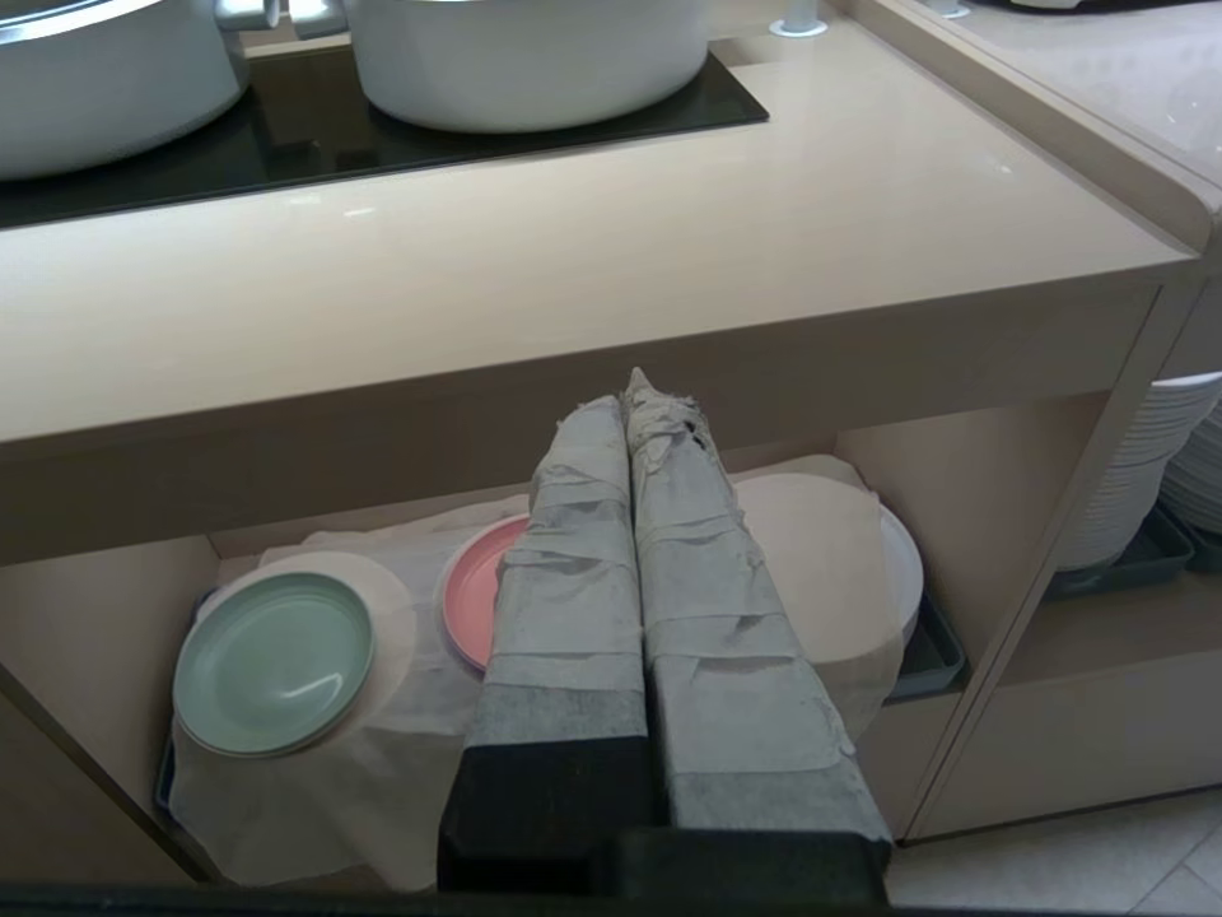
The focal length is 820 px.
Query: Judging by the image, how wide do you think the mint green plate at (275,660) is? A rough figure will do.
Result: 7 inches.
Query: Give an estimate of the distance between the mint green plate at (275,660) and the pink plate at (467,596). A rough figure will do.
Result: 8 inches.
Query: depth of the pink plate at (467,596)
A rough figure will do.
Result: 32 inches.
